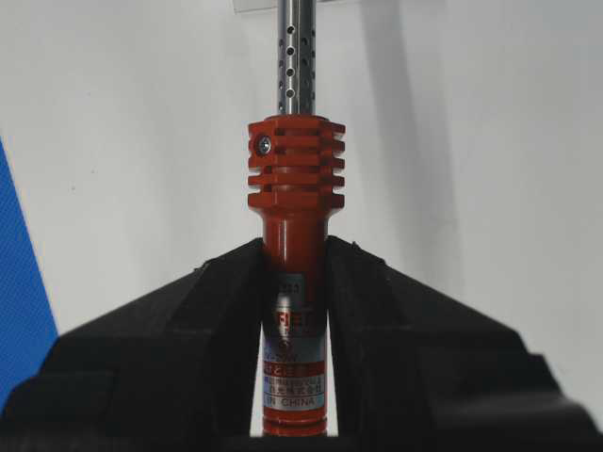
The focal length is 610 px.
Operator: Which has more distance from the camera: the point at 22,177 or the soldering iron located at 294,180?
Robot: The point at 22,177
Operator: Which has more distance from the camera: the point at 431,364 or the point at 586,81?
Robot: The point at 586,81
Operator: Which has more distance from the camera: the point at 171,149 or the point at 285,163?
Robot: The point at 171,149
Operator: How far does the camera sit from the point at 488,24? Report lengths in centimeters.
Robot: 20.0 centimetres
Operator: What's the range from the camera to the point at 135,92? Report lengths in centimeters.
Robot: 20.1 centimetres
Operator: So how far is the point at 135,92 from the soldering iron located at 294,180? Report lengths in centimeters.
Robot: 8.4 centimetres
